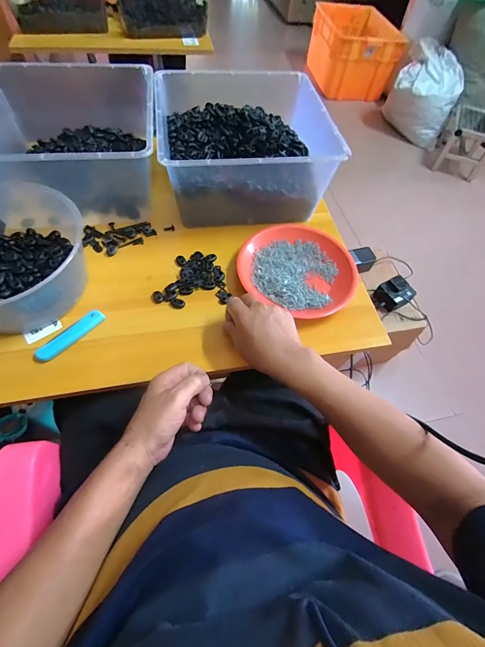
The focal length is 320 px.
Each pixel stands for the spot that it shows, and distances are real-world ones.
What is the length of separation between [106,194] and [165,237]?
12.8cm

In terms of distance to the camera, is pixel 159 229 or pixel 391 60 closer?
pixel 159 229

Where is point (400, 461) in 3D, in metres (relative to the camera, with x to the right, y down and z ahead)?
(0.166, 0.145, 0.336)

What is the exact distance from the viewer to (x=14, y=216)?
0.55 metres

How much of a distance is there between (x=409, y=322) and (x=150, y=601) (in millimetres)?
822

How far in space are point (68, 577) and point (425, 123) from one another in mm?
2134

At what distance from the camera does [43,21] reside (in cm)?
100.1

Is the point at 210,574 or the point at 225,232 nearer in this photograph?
the point at 210,574

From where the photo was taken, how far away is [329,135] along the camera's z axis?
54.5 cm

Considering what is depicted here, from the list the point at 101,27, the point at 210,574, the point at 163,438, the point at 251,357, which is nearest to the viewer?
the point at 210,574

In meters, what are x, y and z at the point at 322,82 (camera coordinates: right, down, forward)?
(0.480, -1.444, 1.920)

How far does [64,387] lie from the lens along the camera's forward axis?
43.3 centimetres

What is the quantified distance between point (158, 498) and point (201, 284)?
1.018 ft

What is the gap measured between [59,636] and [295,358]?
0.32 meters

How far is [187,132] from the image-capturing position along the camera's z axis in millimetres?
608

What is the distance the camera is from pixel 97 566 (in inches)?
11.48

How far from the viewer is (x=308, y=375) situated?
379 millimetres

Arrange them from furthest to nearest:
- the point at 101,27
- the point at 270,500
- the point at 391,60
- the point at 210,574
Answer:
the point at 391,60, the point at 101,27, the point at 270,500, the point at 210,574

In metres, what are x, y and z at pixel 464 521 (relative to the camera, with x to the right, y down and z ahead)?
(0.212, 0.189, 0.307)

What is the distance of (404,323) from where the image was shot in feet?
2.78

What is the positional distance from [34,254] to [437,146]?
201.3cm

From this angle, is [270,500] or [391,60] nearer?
[270,500]

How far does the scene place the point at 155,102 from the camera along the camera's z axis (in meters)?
0.54
